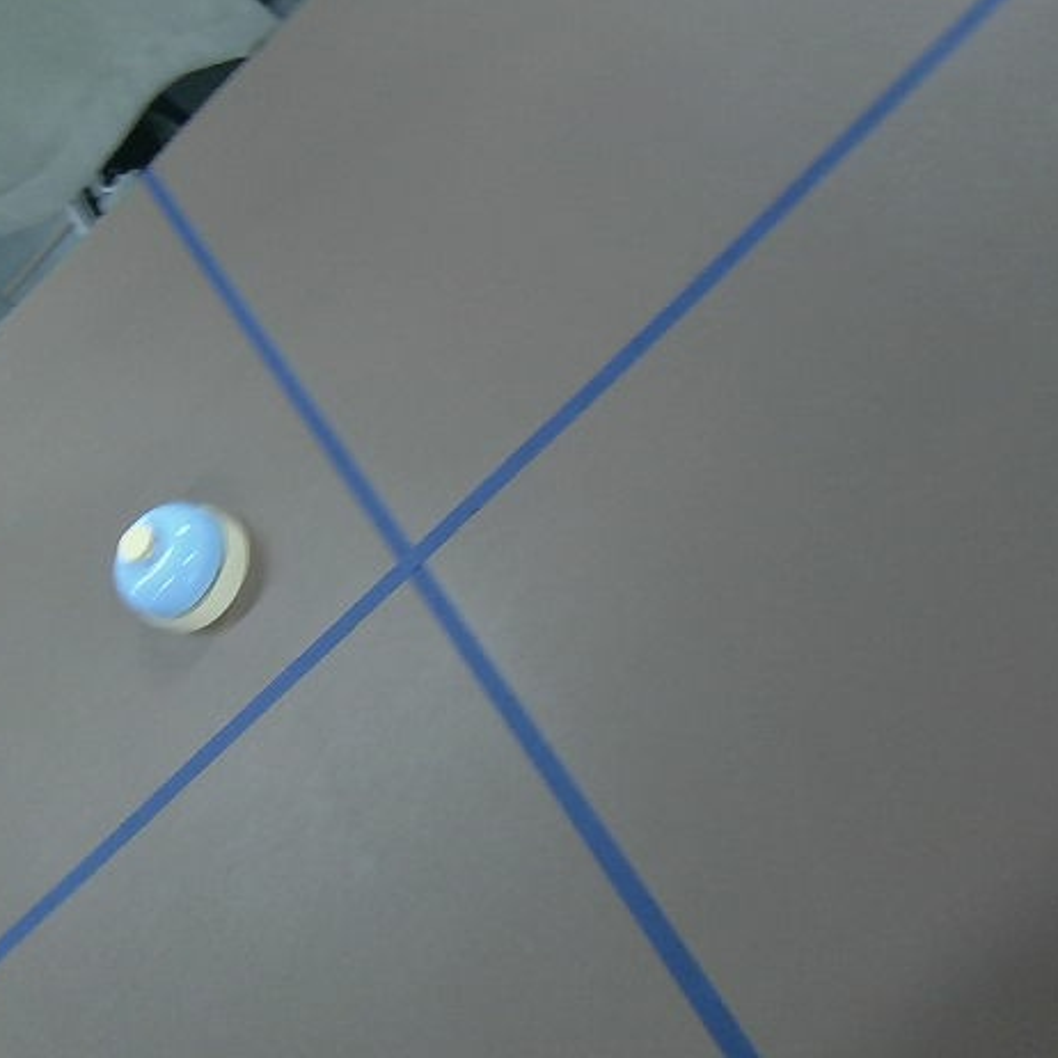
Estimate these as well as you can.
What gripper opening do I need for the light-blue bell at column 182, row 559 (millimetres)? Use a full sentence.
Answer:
The true width of the light-blue bell at column 182, row 559 is 63 mm.
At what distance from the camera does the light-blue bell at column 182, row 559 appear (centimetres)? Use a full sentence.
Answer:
Relative to the camera, the light-blue bell at column 182, row 559 sits at a depth of 53.3 cm.
